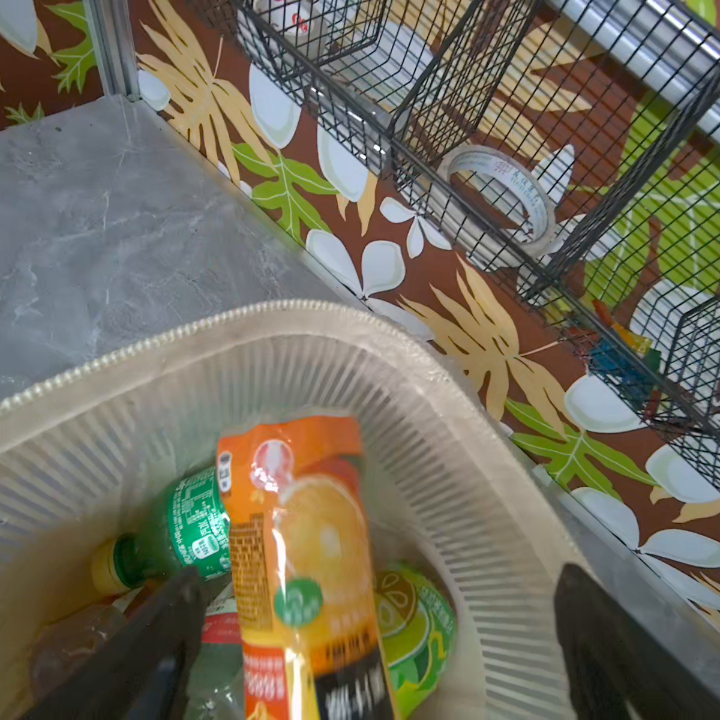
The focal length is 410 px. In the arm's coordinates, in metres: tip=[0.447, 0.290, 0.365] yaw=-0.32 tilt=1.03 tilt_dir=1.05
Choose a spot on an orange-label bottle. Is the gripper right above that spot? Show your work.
Orange-label bottle: at (319, 691)
Spot straight below the gripper: (252, 607)
Offset right in the image ≈ 0.000 m
Offset up in the image ≈ -0.023 m
Image right, in the arm's axes = (cos(yaw), sin(yaw)) = (cos(-0.32), sin(-0.32)) = (0.949, -0.315)
Image up, in the arm's axes = (-sin(yaw), cos(yaw)) = (0.315, 0.949)
Move = offset right × image right + offset up × image up = 0.000 × (0.949, -0.315) + (-0.023) × (0.315, 0.949) = (-0.007, -0.022) m
New position = tip + move = (0.447, 0.290) + (-0.007, -0.022) = (0.440, 0.268) m
Distance to move = √((-0.007)² + (-0.022)²) = 0.023 m
Lined up (within 0.02 m)? 0.023 ≥ 0.02, so no
